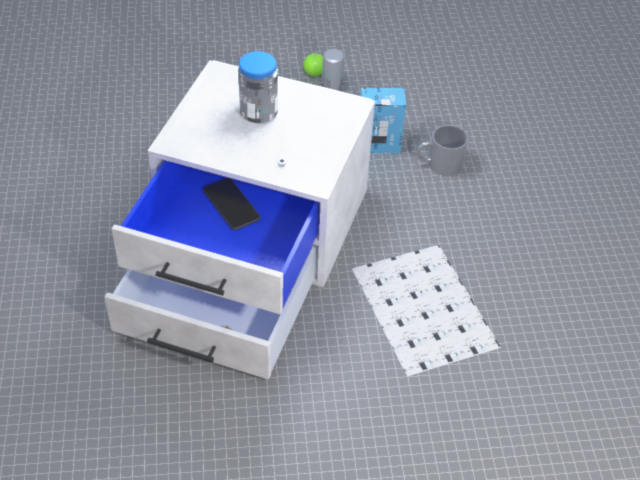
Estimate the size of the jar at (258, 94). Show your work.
Actual size ≈ 14.3 cm
Endpoints: (258, 52), (258, 122)
Size in pixels = 122 - 52 = 70 px
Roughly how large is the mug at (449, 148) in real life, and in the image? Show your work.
Actual size ≈ 11.6 cm
Endpoints: (430, 167), (465, 133)
Size in pixels = √((465 - 430)² + (167 - 133)²) = 49 px
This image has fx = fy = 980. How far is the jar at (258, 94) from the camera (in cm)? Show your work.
Distance = focal length × actual size / size in pixels = 980 × 14.3 / 70 = 200.2 cm
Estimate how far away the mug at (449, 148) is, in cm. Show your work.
Distance = focal length × actual size / size in pixels = 980 × 11.6 / 49 = 232.0 cm
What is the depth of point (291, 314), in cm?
196.5
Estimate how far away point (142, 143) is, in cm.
237.6
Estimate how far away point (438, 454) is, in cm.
183.2
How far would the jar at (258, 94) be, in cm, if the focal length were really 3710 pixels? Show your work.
Distance = focal length × actual size / size in pixels = 3710 × 14.3 / 70 = 757.9 cm
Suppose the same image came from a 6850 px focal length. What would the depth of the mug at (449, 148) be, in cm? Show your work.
Distance = focal length × actual size / size in pixels = 6850 × 11.6 / 49 = 1621.6 cm
